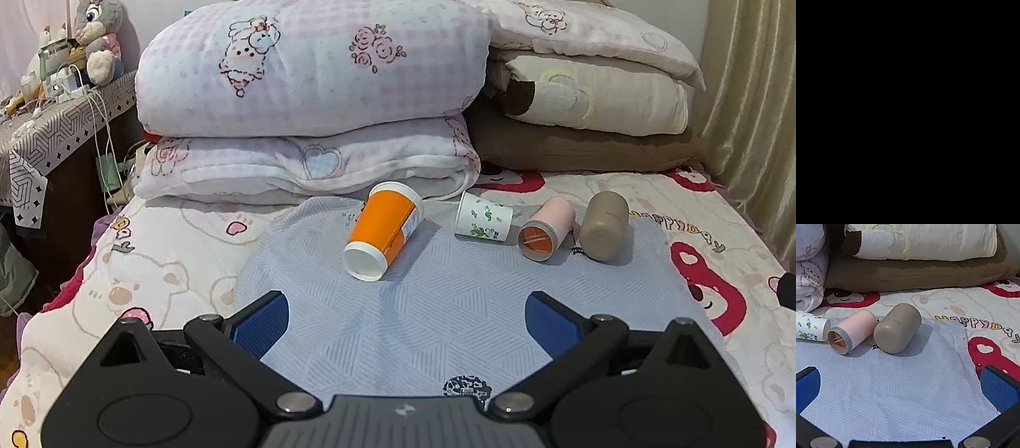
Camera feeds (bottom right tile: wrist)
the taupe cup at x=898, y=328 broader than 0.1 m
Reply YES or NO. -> NO
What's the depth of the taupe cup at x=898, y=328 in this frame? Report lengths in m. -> approx. 0.518 m
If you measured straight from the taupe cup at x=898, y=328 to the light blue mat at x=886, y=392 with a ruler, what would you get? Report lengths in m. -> approx. 0.131 m
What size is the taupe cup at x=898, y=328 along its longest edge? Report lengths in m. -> approx. 0.119 m
